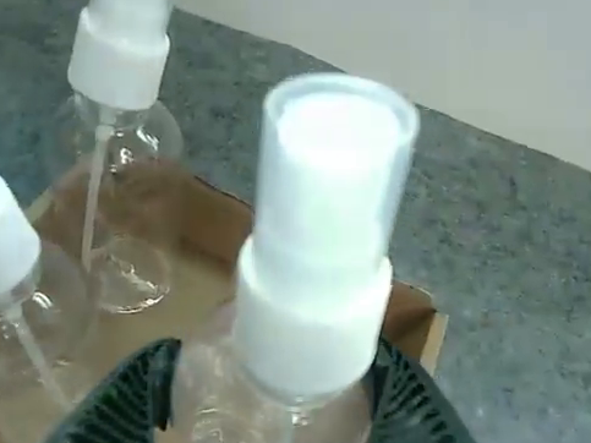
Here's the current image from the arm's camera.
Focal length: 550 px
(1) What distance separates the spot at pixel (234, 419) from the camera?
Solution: Roughly 104 millimeters.
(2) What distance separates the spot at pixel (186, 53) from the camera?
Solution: Roughly 316 millimeters.
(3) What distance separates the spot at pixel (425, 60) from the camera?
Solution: Roughly 315 millimeters.
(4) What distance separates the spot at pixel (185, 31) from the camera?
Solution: Roughly 326 millimeters.
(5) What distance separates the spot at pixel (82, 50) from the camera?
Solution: Roughly 135 millimeters.
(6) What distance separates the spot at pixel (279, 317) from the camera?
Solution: Roughly 89 millimeters.
